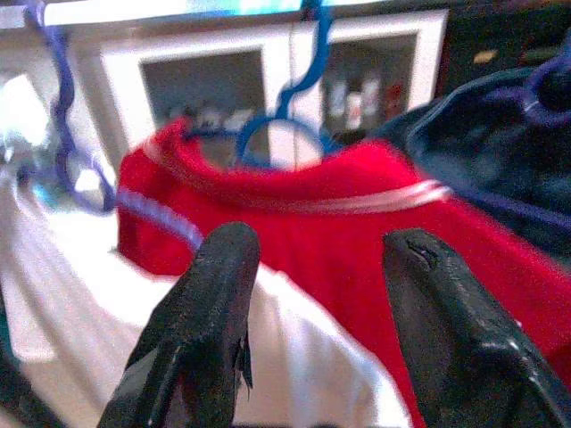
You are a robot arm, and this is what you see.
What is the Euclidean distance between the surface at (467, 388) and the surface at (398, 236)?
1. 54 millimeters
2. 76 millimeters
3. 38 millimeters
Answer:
3
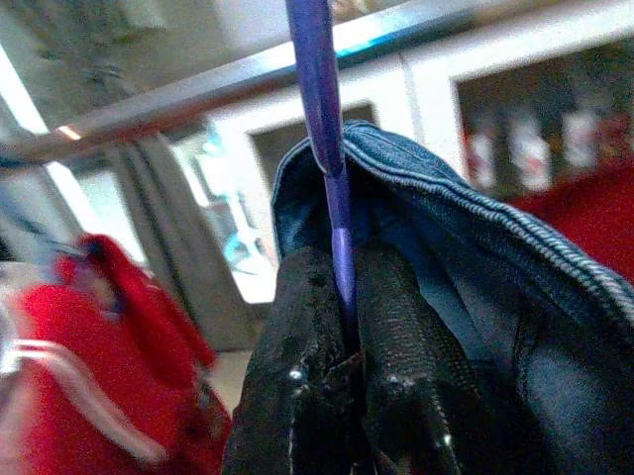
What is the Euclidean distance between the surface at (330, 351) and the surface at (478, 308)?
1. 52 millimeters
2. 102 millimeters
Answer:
1
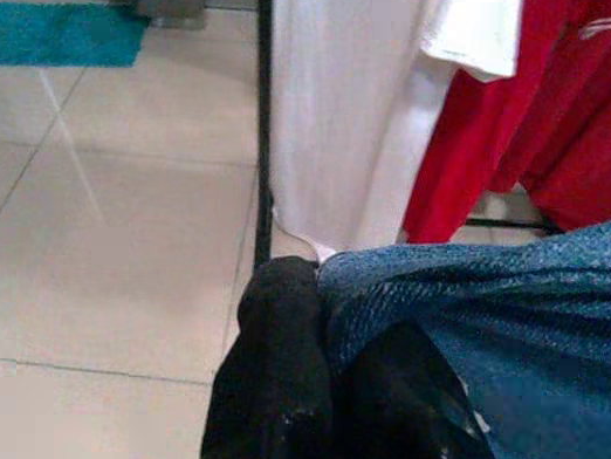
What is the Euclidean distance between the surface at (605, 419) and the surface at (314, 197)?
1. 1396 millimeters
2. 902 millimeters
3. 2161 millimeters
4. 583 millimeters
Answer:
2
